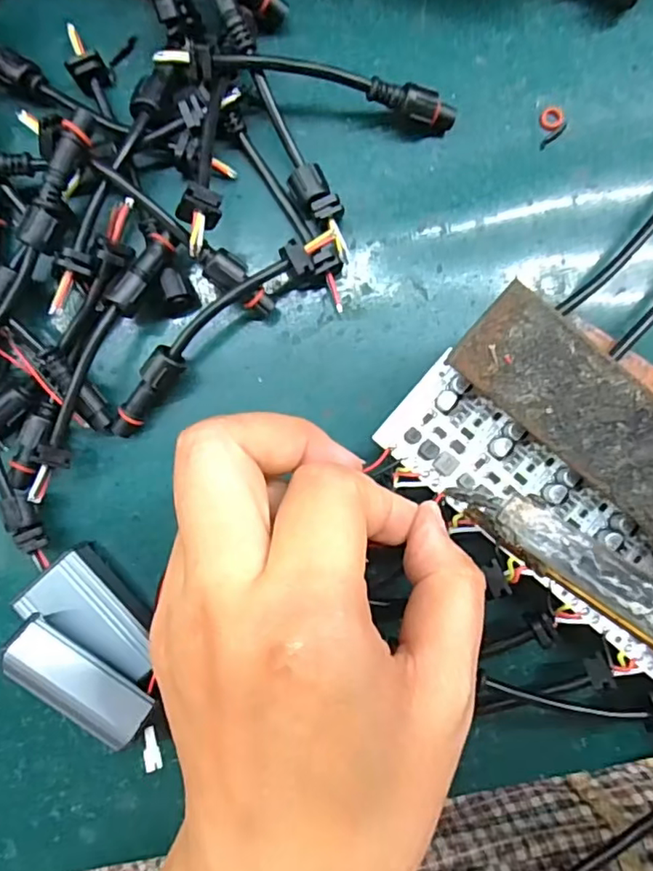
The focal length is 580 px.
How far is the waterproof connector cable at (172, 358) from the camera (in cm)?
20.9
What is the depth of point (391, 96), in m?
0.199
